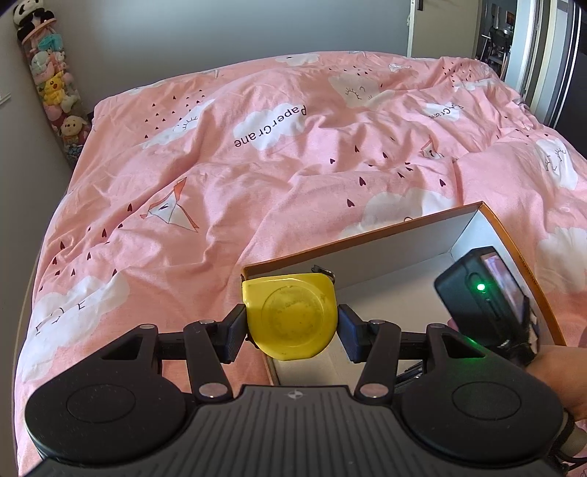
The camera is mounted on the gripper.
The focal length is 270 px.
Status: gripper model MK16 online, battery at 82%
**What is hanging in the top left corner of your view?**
A holder full of stuffed toys

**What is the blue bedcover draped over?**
The bedcover is pink, not blue; it's over a bed.

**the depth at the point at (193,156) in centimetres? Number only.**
51

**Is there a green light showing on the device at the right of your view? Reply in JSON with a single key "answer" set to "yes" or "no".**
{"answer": "yes"}

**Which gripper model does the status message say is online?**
The gripper model online is MK16.

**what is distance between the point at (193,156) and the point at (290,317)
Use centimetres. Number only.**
48

